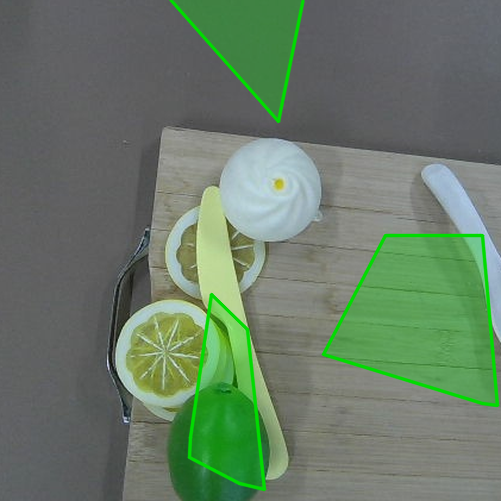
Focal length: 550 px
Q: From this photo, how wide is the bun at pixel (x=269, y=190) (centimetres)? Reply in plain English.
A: Looks like 5.8 cm.
